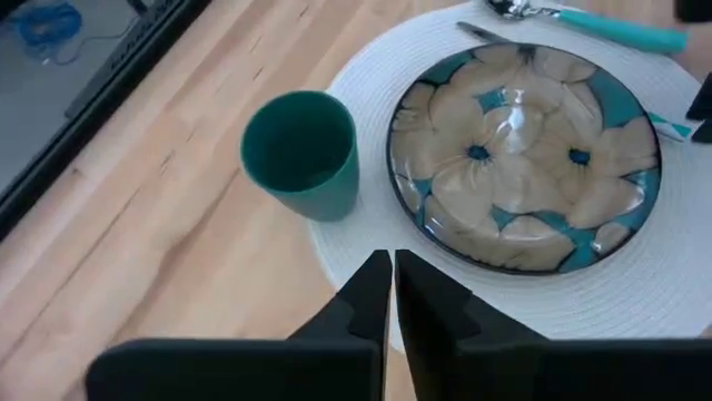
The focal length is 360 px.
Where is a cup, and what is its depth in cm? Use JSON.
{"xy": [297, 149], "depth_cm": 29.3}
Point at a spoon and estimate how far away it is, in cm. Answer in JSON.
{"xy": [651, 39], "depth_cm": 32.5}
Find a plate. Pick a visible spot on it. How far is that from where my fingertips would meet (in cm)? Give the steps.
Where the fingertips would meet: pixel (392, 266), depth ≈ 11.0 cm
Plate: pixel (525, 162), depth ≈ 30.6 cm
Forward = object depth - fingertip depth = 30.6 - 11.0 = 19.6 cm
Right of the fingertips ≈ 13.2 cm
Down from the fingertips ≈ -5.5 cm
Total distance = √(forward² + right² + down²) = √(19.6² + 13.2² + (-5.5)²) = 24.3 cm
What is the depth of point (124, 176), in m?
0.374
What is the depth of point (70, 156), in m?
0.389
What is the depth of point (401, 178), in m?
0.302
